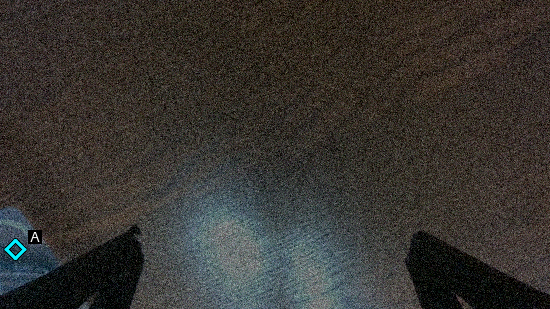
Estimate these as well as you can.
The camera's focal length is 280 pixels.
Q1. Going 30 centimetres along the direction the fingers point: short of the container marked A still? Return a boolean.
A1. False

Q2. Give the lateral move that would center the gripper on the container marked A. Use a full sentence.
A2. With respect to the gripper tips, the lateral displacement of the container marked A is 26 centimetres left.

